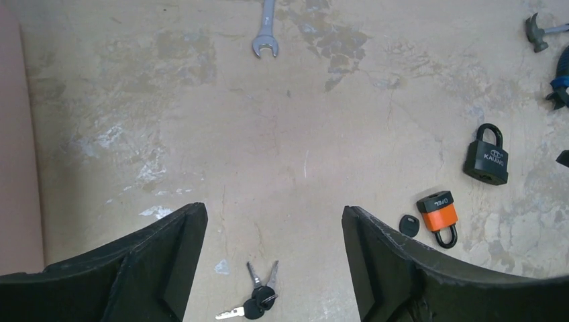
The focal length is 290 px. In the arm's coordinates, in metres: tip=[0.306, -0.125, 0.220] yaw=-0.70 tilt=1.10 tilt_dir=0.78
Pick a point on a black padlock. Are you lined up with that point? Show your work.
Black padlock: at (484, 168)
Where the gripper would land if lowered vertically: (252, 225)
Gap right in the image: about 0.313 m
Gap up in the image: about 0.078 m
Image right, in the arm's axes = (cos(yaw), sin(yaw)) = (cos(-0.70), sin(-0.70)) = (0.765, -0.644)
Image up, in the arm's axes = (-sin(yaw), cos(yaw)) = (0.644, 0.765)
Move = gap right * image right + gap up * image up = 0.313 * (0.765, -0.644) + 0.078 * (0.644, 0.765) = (0.290, -0.142) m
Target = tip + move = (0.306, -0.125) + (0.290, -0.142) = (0.596, -0.267) m
Length of the move = sqrt(0.290^2 + (-0.142)^2) = 0.323 m
Lined up (within 0.02 m)? 0.323 >= 0.02, so no
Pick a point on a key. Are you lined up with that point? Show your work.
Key: at (249, 306)
Where the gripper would land if lowered vertically: (252, 225)
Gap right in the image: about 0.000 m
Gap up in the image: about -0.087 m
Image right, in the arm's axes = (cos(yaw), sin(yaw)) = (cos(-0.70), sin(-0.70)) = (0.765, -0.644)
Image up, in the arm's axes = (-sin(yaw), cos(yaw)) = (0.644, 0.765)
Move = gap right * image right + gap up * image up = 0.000 * (0.765, -0.644) + (-0.087) * (0.644, 0.765) = (-0.056, -0.067) m
Target = tip + move = (0.306, -0.125) + (-0.056, -0.067) = (0.250, -0.192) m
Length of the move = sqrt((-0.056)^2 + (-0.067)^2) = 0.087 m
Lined up (within 0.02 m)? 0.087 >= 0.02, so no
